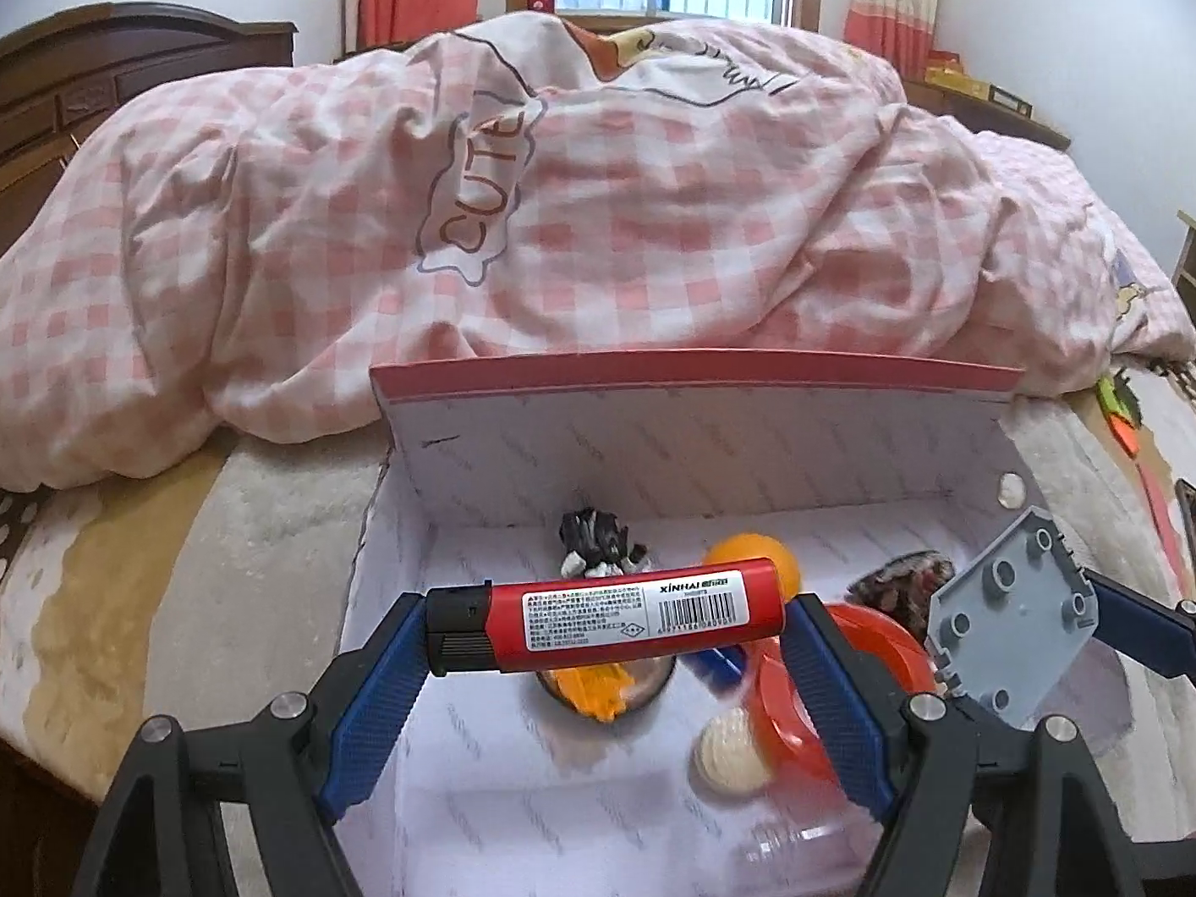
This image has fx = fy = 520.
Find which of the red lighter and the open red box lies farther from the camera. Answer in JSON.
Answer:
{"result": "open red box"}
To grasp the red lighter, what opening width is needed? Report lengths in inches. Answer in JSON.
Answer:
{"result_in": 0.7}
